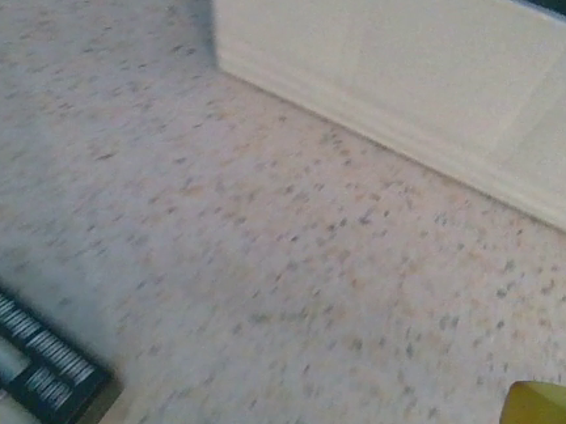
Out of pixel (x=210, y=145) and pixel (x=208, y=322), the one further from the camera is pixel (x=210, y=145).
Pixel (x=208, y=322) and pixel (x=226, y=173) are 0.061 meters apart.
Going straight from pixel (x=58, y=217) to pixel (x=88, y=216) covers 0.012 meters.
